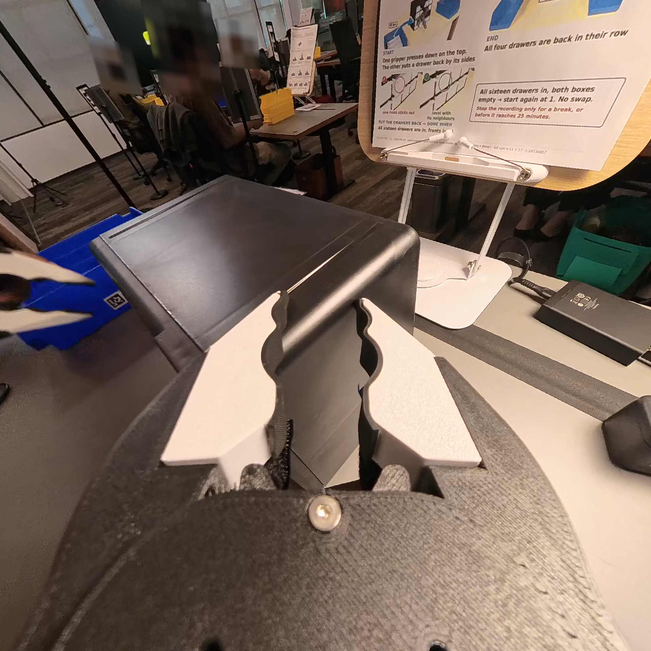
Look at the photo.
Point 626,493 has a depth from the camera of 235 millimeters.
In this image, the depth of point 62,33 is roughly 4567 millimeters.
The 3D distance between point 219,229 and point 647,556 comes to 420 millimeters.
The distance between the camera and point 509,340 comes out to 350 millimeters.
distance from point 509,340 to point 62,33 is roughly 7952 millimeters
Along the camera's viewing axis, point 209,387 is 80 millimeters out.
distance from point 209,387 to point 631,177 is roughly 1676 millimeters
